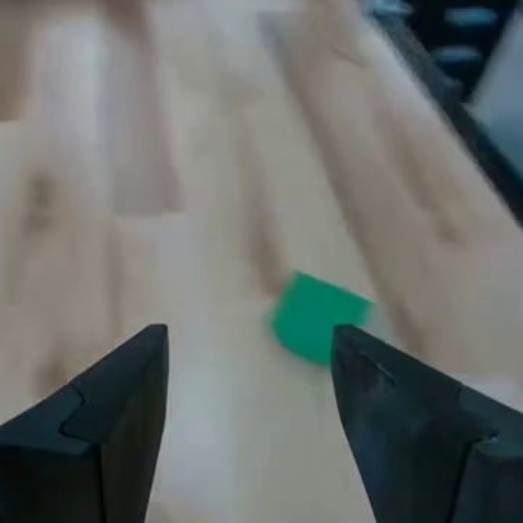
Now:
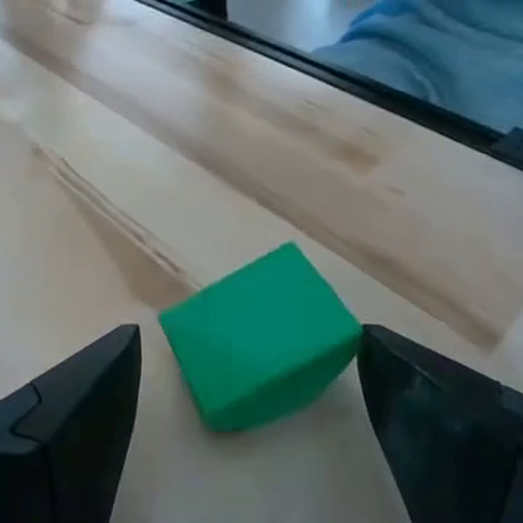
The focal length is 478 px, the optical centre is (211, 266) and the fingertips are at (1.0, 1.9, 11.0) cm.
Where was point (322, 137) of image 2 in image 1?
[438, 212]
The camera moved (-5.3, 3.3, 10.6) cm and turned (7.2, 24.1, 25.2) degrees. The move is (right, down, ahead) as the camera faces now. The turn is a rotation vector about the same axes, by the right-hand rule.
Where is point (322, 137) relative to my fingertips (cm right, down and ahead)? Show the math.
Match in image 1: (438, 212)
Lens distortion: small
With the camera's turn undone = (438, 212) rotated by (-7.2, -24.1, -25.2) degrees = (199, 233)
Shift in x = 199 − 322 = -123 px
Pixels from centre = 199 − 211 = -12 px
Depth = (focal length × move right − pixels from centre × move ahead) / shift = (478 × (-5.3) − (-12) × 10.6) / (-123) = (-2533.4 − (-127.2)) / (-123) = -2406.2 / (-123) = 19.6 cm
Right of the camera = (x − centre x) × depth / focal length = (322 − 211) × 19.6 / 478 = 4.6 cm
Down from the camera = (y − centre y) × depth / focal length = (137 − 266) × 19.6 / 478 = -5.3 cm
Offset = (right, down, depth) − fingertips = (4.6, -5.3, 19.6) − (1.0, 1.9, 11.0) = (3.6, -7.2, 8.6) cm
Between the fingers? no
